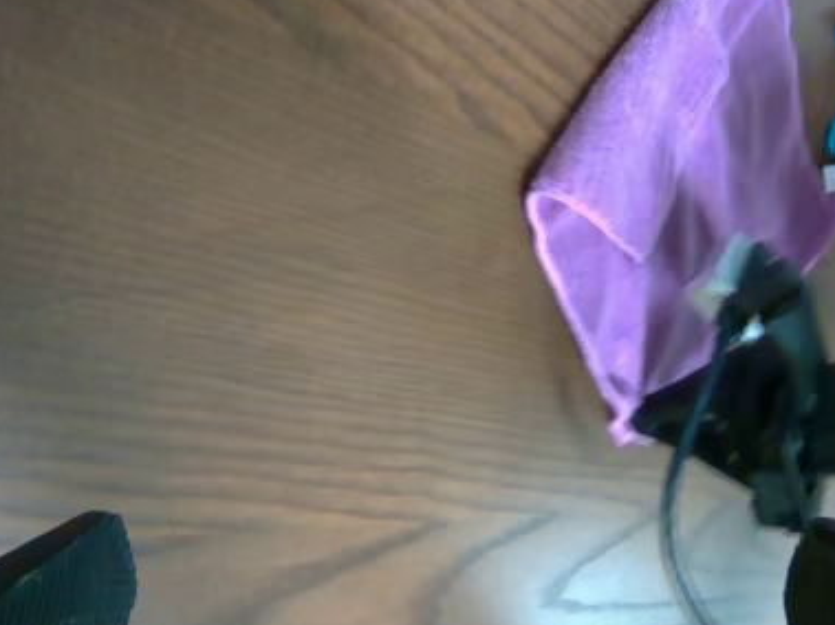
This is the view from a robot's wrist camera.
> Which way, and how far, should the hand shift sideways to be centered on the purple cloth at [679, 168]?
(1) 5.3 inches right
(2) 5.3 inches left
(1)
> Project the fingertip-to-purple cloth at [679, 168] vector onto the approach axis: how long is it?
(1) 7.2 inches
(2) 13.5 inches
(2)
